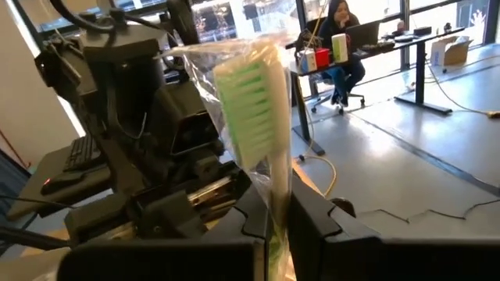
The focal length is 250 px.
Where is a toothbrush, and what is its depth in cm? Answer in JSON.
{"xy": [248, 76], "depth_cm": 6.9}
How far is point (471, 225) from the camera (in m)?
1.384
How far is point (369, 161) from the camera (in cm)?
217.4
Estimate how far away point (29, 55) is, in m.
2.762
